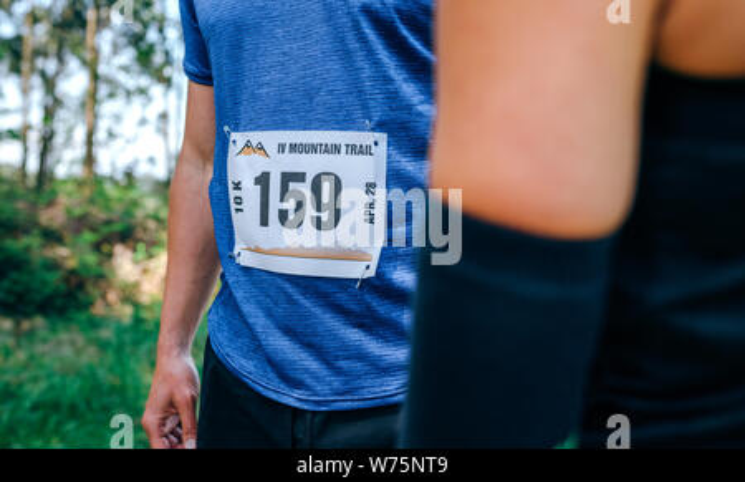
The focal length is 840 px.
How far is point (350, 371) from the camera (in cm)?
110.0
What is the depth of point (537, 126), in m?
0.650
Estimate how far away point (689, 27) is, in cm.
66.5
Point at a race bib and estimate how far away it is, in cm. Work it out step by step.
Position in the image: (308, 201)
Opposite edges: (229, 179), (384, 222)
Size in pixels = √((384 - 229)² + (222 - 179)²) = 161 px
True size ≈ 21.5 cm
Depth = focal length · true size / size in pixels = 840 · 21.5 / 161 = 112.2 cm
